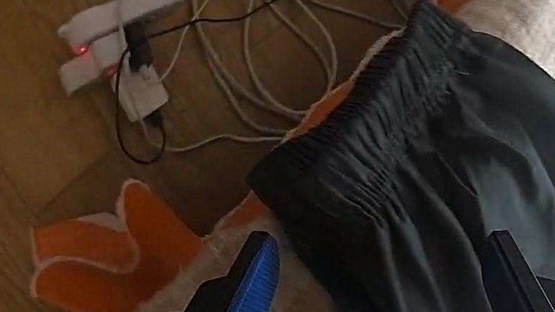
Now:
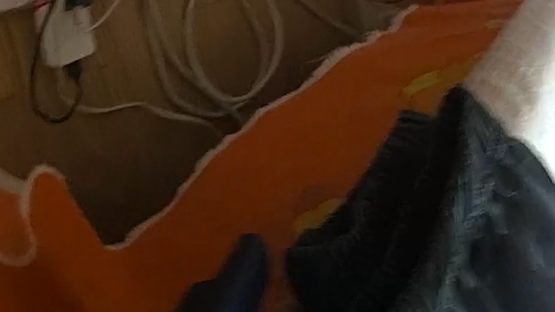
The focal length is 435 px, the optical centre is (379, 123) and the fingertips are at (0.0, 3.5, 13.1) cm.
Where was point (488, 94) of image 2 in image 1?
[471, 19]
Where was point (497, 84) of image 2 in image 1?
[483, 11]
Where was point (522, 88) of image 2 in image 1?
[514, 9]
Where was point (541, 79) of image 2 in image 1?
out of view
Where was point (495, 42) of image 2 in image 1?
out of view
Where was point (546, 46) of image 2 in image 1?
out of view
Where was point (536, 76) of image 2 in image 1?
out of view
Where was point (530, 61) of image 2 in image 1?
out of view
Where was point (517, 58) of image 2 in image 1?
out of view
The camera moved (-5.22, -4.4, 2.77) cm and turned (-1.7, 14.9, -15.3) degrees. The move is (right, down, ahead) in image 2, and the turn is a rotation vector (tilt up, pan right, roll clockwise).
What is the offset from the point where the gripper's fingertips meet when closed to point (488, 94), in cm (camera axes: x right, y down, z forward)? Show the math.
Same point in image 1: (471, 19)
Lens distortion: small
With the camera's turn undone = (471, 19) rotated by (1.7, -14.9, 15.3) degrees = (383, 21)
Parallax in x = 383 − 488 = -105 px
Pixels from centre = 383 − 379 = 4 px
Depth = (focal length × move right − pixels from centre × move ahead) ÷ parallax = (435 × (-5.22) − 4 × 2.77) ÷ (-105) = (-2270.7 − 11.08) ÷ (-105) = -2281.78 ÷ (-105) = 21.7 cm
Right of the camera ≈ 5.6 cm
Down from the camera ≈ -1.5 cm
From the fingertips = (right, down, depth) − fingertips = (5.6, -1.5, 21.7) − (0.0, 3.5, 13.1) = (5.6, -5.0, 8.6) cm
Between the fingers? no
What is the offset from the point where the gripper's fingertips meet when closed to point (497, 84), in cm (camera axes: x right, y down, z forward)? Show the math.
Same point in image 1: (483, 11)
Lens distortion: small
With the camera's turn undone = (483, 11) rotated by (1.7, -14.9, 15.3) degrees = (396, 17)
Parallax in x = 396 − 497 = -101 px
Pixels from centre = 396 − 379 = 17 px
Depth = (focal length × move right − pixels from centre × move ahead) ÷ parallax = (435 × (-5.22) − 17 × 2.77) ÷ (-101) = (-2270.7 − 47.09) ÷ (-101) = -2317.79 ÷ (-101) = 22.9 cm
Right of the camera ≈ 6.4 cm
Down from the camera ≈ -2.1 cm
From the fingertips = (right, down, depth) − fingertips = (6.4, -2.1, 22.9) − (0.0, 3.5, 13.1) = (6.4, -5.6, 9.8) cm
Between the fingers? no
